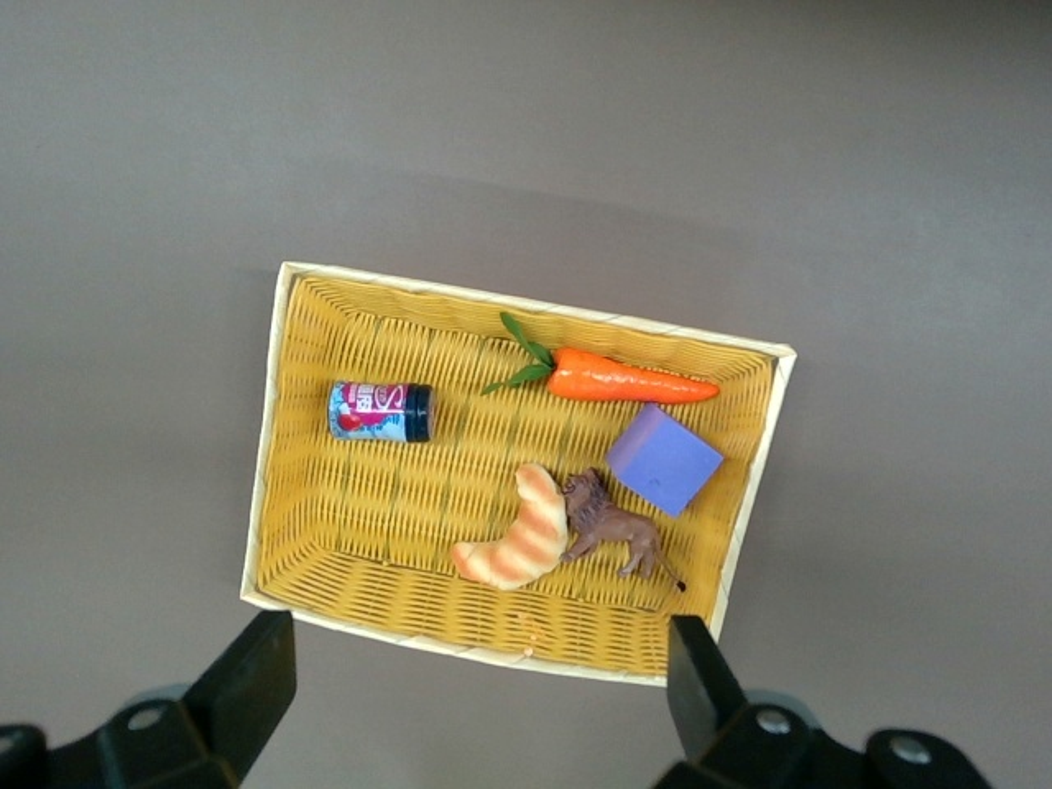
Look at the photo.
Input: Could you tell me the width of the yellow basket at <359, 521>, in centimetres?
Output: Around 37.7 centimetres, I'd say.
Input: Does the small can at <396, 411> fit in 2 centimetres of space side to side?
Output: Nope.
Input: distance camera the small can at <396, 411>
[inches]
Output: The camera is 19.5 inches from the small can at <396, 411>.
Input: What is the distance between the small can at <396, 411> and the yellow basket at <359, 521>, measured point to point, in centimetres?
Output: ~12.7 centimetres
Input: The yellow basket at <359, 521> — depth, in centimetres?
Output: The depth is 56.1 centimetres.
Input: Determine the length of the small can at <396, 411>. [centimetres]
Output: It's about 8.1 centimetres long.
